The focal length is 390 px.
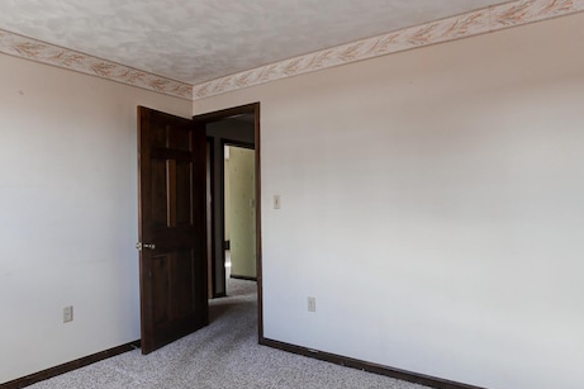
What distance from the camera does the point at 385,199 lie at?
2.79m

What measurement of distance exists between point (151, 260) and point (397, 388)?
7.03ft

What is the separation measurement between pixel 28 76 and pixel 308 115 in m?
2.04

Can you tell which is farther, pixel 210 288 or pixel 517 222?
pixel 210 288

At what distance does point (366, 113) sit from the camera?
9.49 feet

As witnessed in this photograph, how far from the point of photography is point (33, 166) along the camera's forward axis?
111 inches

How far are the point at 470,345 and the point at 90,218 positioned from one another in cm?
293

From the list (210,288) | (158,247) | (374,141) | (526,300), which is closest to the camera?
(526,300)

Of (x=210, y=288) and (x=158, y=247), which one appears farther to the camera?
(x=210, y=288)

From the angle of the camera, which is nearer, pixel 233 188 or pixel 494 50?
pixel 494 50

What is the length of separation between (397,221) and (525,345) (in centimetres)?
106

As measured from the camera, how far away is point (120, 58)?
10.4ft

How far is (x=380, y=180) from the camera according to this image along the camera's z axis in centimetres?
282

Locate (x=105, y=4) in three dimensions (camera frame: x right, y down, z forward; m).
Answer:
(-1.07, -1.09, 2.31)

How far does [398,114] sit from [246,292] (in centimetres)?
364

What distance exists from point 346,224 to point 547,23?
1766mm

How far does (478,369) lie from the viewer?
7.97 feet

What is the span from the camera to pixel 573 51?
7.20ft

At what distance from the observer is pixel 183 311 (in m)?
3.63

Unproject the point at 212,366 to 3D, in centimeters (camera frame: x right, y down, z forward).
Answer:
(-61, 131, 296)

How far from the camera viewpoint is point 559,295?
2.20 meters

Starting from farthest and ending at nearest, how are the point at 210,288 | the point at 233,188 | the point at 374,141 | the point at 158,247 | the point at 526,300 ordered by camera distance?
the point at 233,188 > the point at 210,288 > the point at 158,247 > the point at 374,141 > the point at 526,300

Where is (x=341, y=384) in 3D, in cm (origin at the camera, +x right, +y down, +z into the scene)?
(34, 130, 263)
